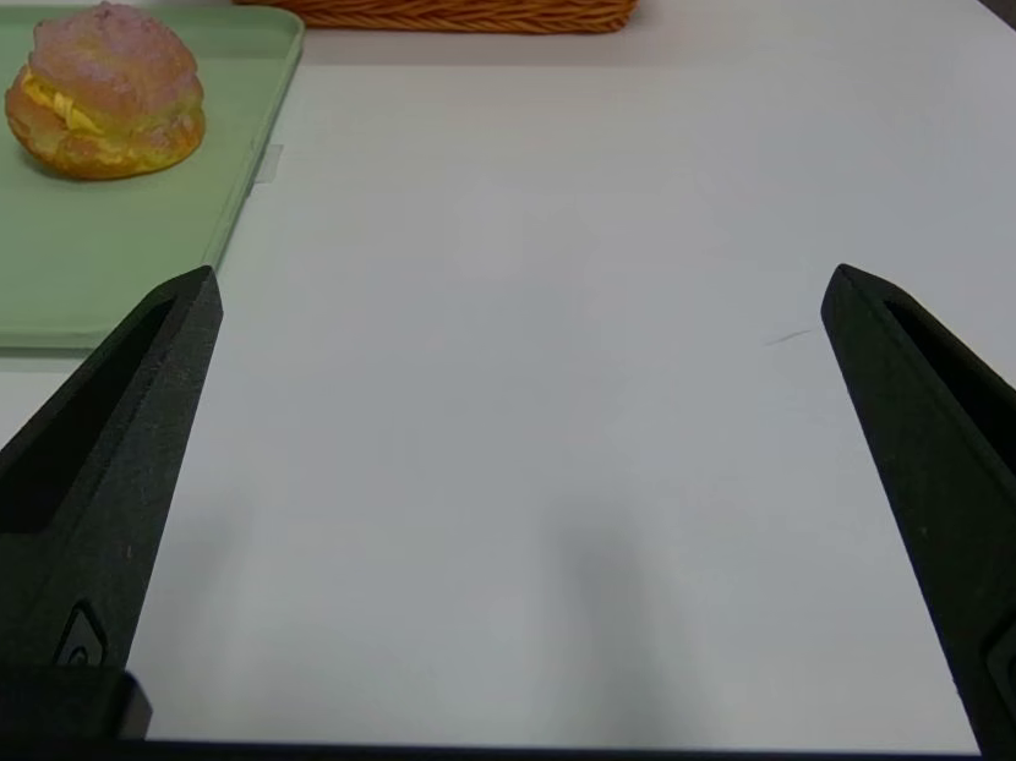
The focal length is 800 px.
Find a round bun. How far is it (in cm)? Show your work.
Pixel: (104, 98)
Edges: (6, 115), (196, 70)
Size in pixels = sqrt((196 - 6)^2 + (115 - 70)^2) = 195 px
True size: about 7.8 cm
Depth = focal length * true size / size in pixels = 800 * 7.8 / 195 = 32.0 cm
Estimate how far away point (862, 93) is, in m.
0.402
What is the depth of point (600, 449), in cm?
23.4
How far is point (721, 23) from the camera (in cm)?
46.3
